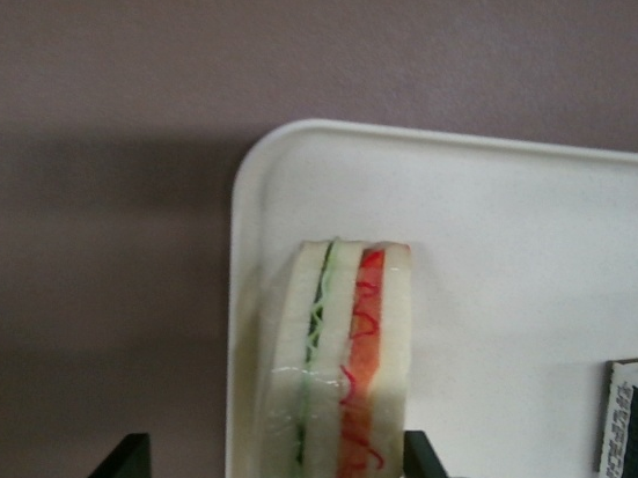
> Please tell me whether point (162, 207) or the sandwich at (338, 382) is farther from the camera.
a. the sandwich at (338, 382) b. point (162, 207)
b
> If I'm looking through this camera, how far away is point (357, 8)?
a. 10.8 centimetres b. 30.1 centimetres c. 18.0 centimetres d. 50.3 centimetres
c
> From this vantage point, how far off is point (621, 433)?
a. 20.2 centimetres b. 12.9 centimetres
a
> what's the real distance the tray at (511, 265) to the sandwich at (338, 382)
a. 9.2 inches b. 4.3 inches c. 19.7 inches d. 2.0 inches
b
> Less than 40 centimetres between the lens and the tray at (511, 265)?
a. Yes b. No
a
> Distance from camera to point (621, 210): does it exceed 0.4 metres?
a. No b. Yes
a
